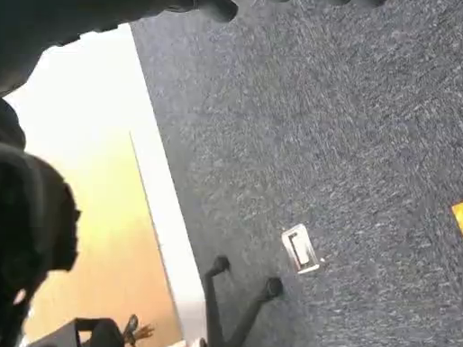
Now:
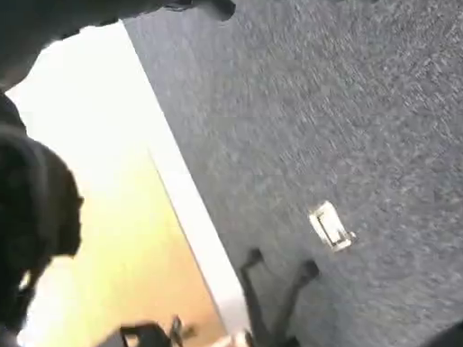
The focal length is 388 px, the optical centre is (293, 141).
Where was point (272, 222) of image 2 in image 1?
[244, 233]
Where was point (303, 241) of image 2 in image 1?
[272, 256]
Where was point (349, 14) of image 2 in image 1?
[350, 47]
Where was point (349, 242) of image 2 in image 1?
[316, 266]
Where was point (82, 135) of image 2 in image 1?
[66, 117]
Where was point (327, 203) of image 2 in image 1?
[301, 224]
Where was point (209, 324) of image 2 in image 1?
[165, 324]
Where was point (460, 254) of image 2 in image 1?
[423, 297]
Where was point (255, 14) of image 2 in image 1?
[258, 29]
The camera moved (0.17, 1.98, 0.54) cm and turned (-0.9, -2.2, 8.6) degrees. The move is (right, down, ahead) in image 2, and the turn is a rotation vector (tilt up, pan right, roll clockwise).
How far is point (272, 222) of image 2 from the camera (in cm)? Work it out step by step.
In image 1: (244, 233)
Lens distortion: small
Without the rotation = (244, 233) rotated by (0.9, 2.2, -8.6) degrees = (273, 231)
Disparity in y = 231 - 222 = 9 px, too small to triangulate
Estimated depth: about 69.3 cm
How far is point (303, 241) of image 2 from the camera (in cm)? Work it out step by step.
In image 1: (272, 256)
Lens distortion: small
Without the rotation = (272, 256) rotated by (0.9, 2.2, -8.6) degrees = (304, 250)
Disparity in y = 250 - 241 = 9 px, too small to triangulate
Estimated depth: about 64.0 cm
